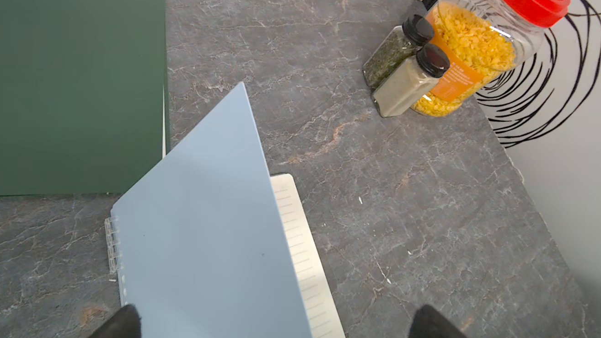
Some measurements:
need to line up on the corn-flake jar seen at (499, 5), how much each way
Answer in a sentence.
Jog 26.3 cm to the right and 5.8 cm up.
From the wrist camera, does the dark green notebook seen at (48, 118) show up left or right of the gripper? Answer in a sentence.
That's left.
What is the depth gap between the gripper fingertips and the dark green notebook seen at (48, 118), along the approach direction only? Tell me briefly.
20.8 cm ahead.
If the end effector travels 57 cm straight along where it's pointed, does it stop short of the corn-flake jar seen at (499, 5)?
no
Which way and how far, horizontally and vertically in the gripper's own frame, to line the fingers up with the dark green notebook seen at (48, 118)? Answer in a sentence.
The alignment correction needed for the dark green notebook seen at (48, 118) in gripper coordinates is 22.0 cm to the left and 2.6 cm down.
